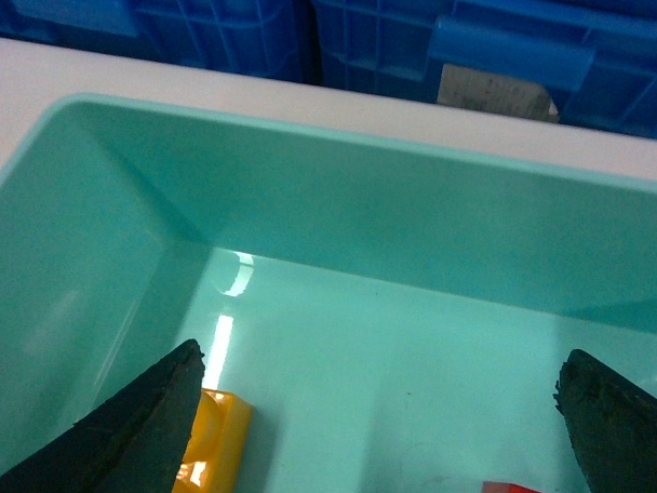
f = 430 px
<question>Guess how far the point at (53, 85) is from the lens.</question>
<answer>roughly 0.324 m</answer>
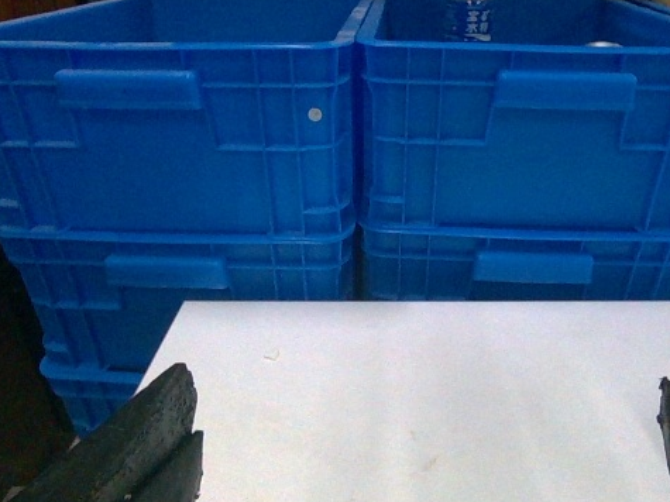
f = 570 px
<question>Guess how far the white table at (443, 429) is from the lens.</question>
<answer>roughly 0.373 m</answer>
